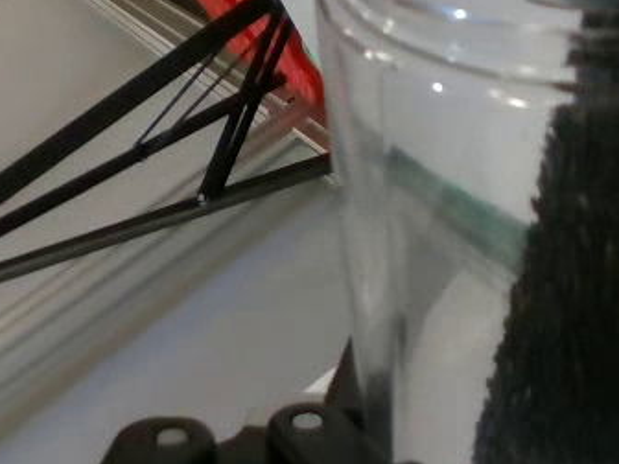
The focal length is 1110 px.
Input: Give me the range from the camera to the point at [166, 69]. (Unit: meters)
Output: roughly 0.916 meters
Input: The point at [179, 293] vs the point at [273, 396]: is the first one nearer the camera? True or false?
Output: false
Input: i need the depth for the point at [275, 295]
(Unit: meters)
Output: roughly 1.061 meters
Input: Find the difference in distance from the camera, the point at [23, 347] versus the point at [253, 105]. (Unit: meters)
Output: roughly 0.253 meters
